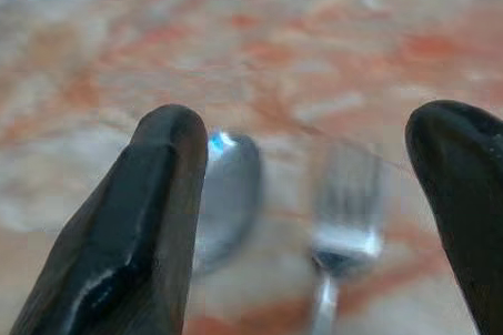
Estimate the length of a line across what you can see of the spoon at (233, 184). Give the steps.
True size: about 5.2 cm
Edges: (223, 262), (240, 135)
Size in pixels = sqrt((240 - 223)^2 + (262 - 135)^2) = 128 px
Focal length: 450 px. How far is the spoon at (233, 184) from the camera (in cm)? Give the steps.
Depth = focal length * true size / size in pixels = 450 * 5.2 / 128 = 18.3 cm
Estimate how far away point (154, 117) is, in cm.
9.1
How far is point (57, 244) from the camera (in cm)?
6.3
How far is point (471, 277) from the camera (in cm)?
7.9
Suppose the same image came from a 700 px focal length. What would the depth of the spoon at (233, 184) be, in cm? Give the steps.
Depth = focal length * true size / size in pixels = 700 * 5.2 / 128 = 28.4 cm
